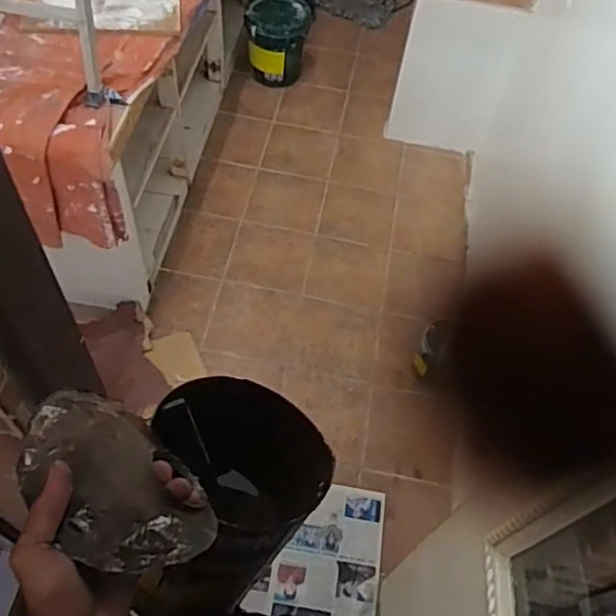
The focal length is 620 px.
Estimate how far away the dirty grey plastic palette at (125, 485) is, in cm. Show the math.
Edge pixels: (38, 405), (185, 563)
True size ≈ 15.3 cm
Apparent size = √((185 - 38)² + (563 - 405)²) = 216 px
Depth = focal length × true size / apparent size = 620 × 15.3 / 216 = 43.9 cm
